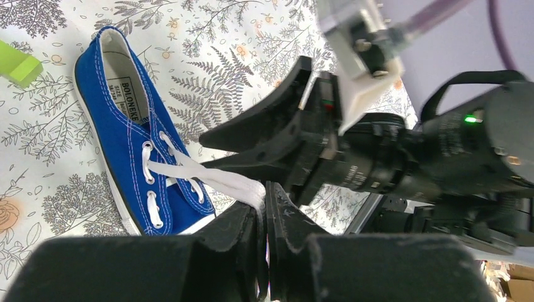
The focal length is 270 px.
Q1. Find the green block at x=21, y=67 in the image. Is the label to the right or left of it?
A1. Right.

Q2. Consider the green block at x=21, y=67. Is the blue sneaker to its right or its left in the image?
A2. Right.

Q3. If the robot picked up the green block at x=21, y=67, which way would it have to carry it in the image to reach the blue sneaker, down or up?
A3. Down.

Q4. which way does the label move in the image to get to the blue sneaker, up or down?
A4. Down.

